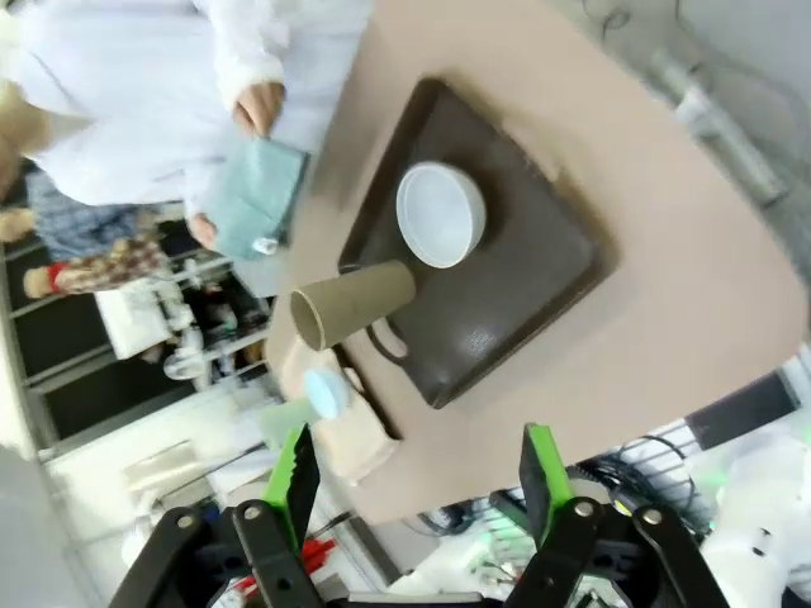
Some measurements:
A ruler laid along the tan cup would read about 17.0 centimetres.
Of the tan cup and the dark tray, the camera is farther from the tan cup.
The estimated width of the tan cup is 7.1 centimetres.
